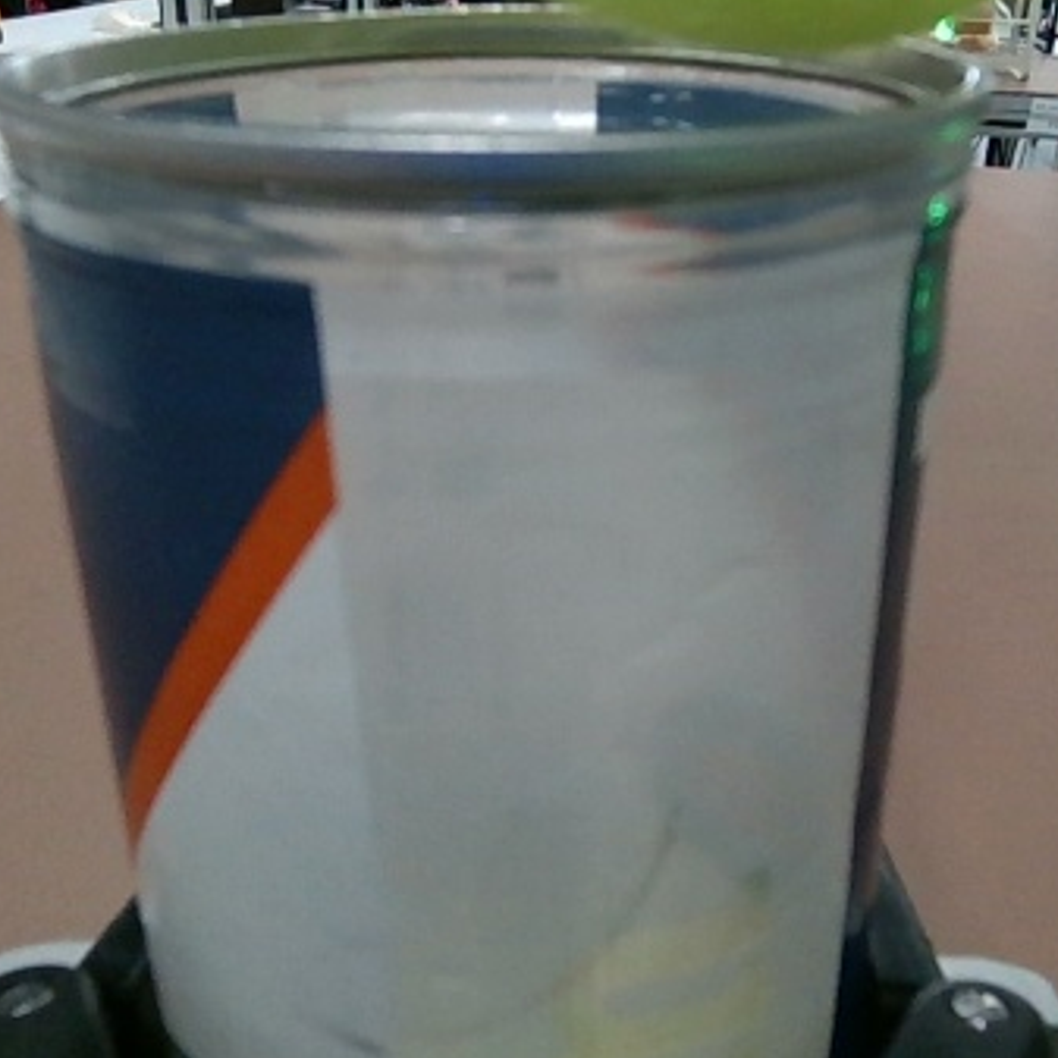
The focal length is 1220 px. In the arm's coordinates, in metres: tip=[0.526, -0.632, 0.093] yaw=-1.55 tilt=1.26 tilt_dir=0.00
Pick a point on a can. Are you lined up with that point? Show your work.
Can: at (494, 629)
Where the gripper would land if lowered straight down: (536, 916)
Offset right in the image ≈ 0.000 m
Offset up in the image ≈ -0.057 m, ignoring height (the point only appears above the landing spot because of the viewpoint)
Image right, in the arm's axes = (cos(yaw), sin(yaw)) = (cos(-1.55), sin(-1.55)) = (0.021, -1.000)
Image up, in the arm's axes = (-sin(yaw), cos(yaw)) = (1.000, 0.021)
Move = offset right × image right + offset up × image up = 0.000 × (0.021, -1.000) + (-0.057) × (1.000, 0.021) = (-0.057, -0.001) m
Target = tip + move = (0.526, -0.632) + (-0.057, -0.001) = (0.469, -0.633) m
Length of the move = √((-0.057)² + (-0.001)²) = 0.057 m
Lined up (within 0.02 m)? 0.057 ≥ 0.02, so no
